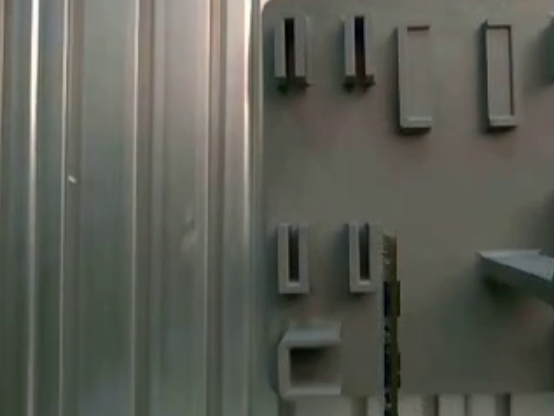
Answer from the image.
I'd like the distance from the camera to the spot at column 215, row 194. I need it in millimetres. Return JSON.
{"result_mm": 383}

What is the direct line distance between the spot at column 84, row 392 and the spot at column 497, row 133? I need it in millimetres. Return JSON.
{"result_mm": 264}

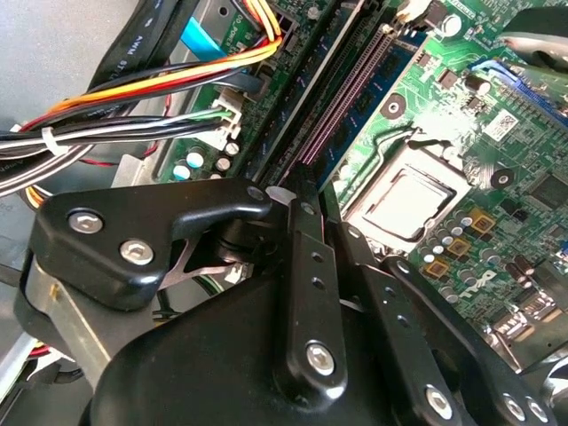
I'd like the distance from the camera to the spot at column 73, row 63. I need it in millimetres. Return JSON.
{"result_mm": 163}

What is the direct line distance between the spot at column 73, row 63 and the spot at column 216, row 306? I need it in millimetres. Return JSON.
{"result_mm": 150}

